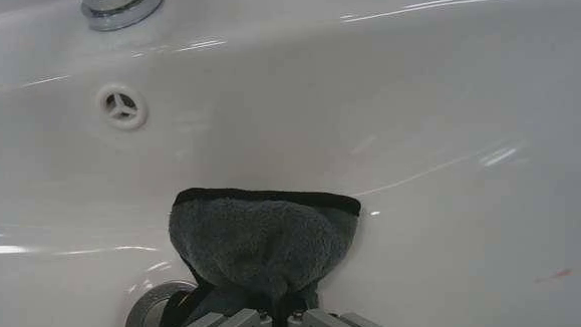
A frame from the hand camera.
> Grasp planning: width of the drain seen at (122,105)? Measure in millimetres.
28mm
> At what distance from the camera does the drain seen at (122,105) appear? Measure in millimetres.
221mm
